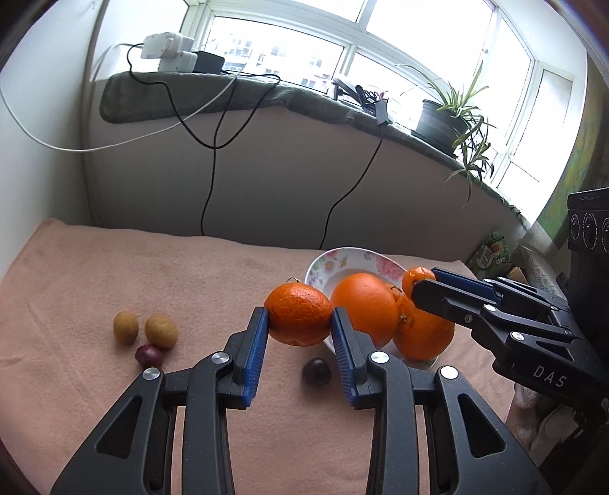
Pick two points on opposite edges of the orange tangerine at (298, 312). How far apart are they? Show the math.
Physical size ≈ 3.5 cm
Edge pixels: (284, 344), (311, 286)
Size in pixels = sqrt((311 - 284)^2 + (344 - 286)^2) = 64 px
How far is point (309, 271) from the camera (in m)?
0.241
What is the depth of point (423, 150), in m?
0.406
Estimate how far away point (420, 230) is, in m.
0.568
